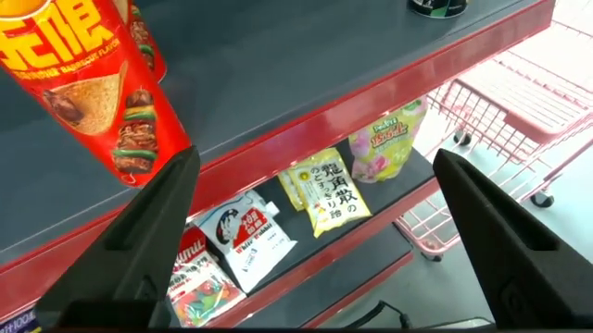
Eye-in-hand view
Prompt: Tell me the distance from the viewpoint to the spot at (171, 18).
Response: about 37.4 centimetres

Prompt: Tell me the distance from the viewpoint to the spot at (228, 293).
Response: about 57.4 centimetres

Prompt: Tell me the distance from the viewpoint to the spot at (128, 271).
Response: about 7.3 centimetres

Prompt: Tell me the distance from the viewpoint to the spot at (311, 105).
Response: about 27.3 centimetres

